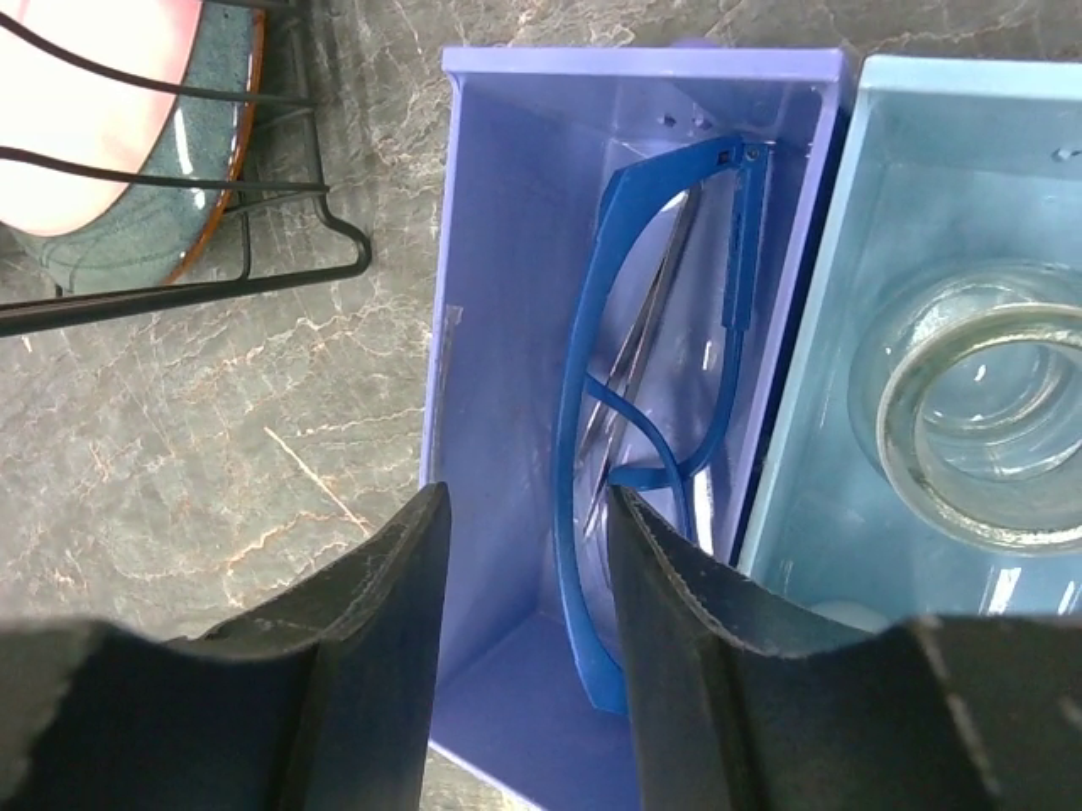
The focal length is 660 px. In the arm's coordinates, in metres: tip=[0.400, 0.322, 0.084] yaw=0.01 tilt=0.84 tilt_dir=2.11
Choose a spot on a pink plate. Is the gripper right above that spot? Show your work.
Pink plate: at (70, 114)
Where the gripper would land: (634, 443)
Offset right in the image ≈ -0.172 m
Offset up in the image ≈ 0.106 m
Image right, in the arm's axes = (cos(yaw), sin(yaw)) = (cos(0.01), sin(0.01)) = (1.000, 0.010)
Image up, in the arm's axes = (-sin(yaw), cos(yaw)) = (-0.010, 1.000)
Move = offset right × image right + offset up × image up = -0.172 × (1.000, 0.010) + 0.106 × (-0.010, 1.000) = (-0.173, 0.104) m
Target = tip + move = (0.400, 0.322) + (-0.173, 0.104) = (0.227, 0.426) m
Length of the move = √((-0.173)² + 0.104²) = 0.202 m
Lined up (within 0.02 m)? 0.202 ≥ 0.02, so no
